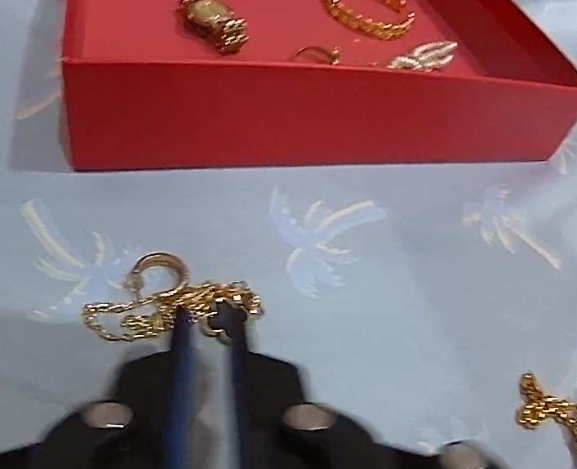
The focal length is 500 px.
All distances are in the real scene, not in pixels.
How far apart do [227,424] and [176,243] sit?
2.43 inches

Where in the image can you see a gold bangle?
[369,11]

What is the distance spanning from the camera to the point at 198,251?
6.39 inches

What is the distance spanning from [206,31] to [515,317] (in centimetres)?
18.9

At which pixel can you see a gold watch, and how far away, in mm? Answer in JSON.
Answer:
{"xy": [215, 23], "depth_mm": 224}

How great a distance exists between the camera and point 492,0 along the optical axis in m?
0.268

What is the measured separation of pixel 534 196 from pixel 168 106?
0.583 feet

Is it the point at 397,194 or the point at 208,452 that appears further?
the point at 397,194

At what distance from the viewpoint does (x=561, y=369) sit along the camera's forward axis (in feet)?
0.557

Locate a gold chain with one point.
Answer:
(144, 315)

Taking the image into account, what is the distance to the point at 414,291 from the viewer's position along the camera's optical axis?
175 millimetres

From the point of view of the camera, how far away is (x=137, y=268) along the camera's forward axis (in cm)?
15.2

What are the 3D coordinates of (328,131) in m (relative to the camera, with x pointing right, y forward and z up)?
(0.015, 0.183, 0.038)

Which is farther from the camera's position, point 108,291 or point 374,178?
point 374,178

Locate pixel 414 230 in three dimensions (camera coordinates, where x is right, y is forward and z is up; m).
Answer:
(0.050, 0.193, 0.001)

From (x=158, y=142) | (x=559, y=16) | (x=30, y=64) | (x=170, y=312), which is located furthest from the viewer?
(x=559, y=16)

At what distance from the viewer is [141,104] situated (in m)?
0.150

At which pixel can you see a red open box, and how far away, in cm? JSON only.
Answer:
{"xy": [291, 123], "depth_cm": 17.4}

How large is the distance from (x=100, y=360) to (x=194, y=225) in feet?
0.188

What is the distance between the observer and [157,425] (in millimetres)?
79

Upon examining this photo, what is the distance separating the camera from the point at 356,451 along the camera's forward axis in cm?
7.3
